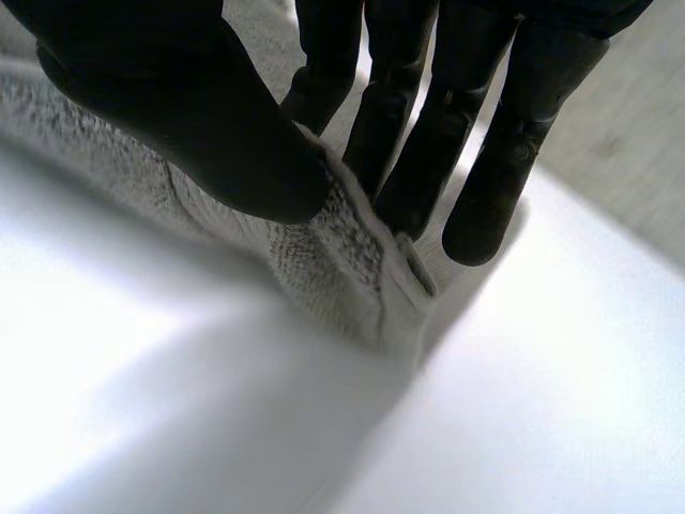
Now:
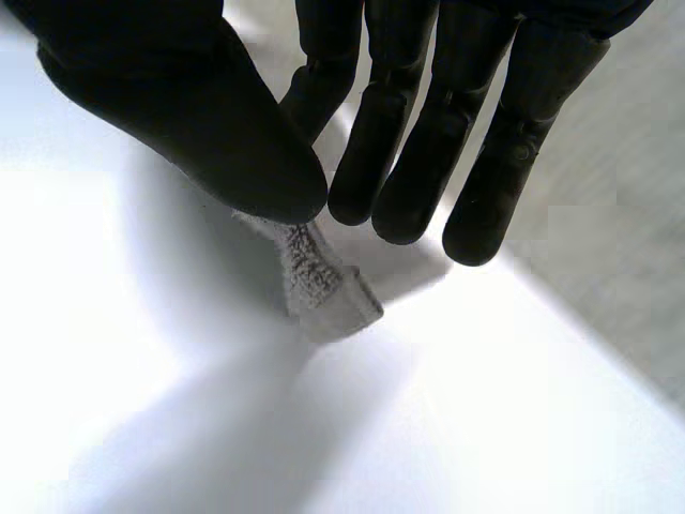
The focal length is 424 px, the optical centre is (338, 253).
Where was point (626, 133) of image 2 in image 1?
out of view
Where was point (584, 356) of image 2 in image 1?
out of view
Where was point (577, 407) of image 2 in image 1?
out of view
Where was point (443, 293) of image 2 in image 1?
[556, 266]
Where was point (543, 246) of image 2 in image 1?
[657, 210]
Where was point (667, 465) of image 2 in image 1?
out of view
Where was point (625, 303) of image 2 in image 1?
out of view
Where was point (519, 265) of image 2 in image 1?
[627, 232]
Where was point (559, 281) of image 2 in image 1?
[679, 247]
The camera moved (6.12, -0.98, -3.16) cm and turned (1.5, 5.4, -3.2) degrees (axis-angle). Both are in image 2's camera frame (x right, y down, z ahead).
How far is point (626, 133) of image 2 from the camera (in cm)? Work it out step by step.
Match in image 1: out of view, so can't triangulate
Depth by eye ≈ 50.2 cm
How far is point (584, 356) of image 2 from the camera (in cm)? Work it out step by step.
Match in image 1: out of view, so can't triangulate
Depth by eye ≈ 55.9 cm
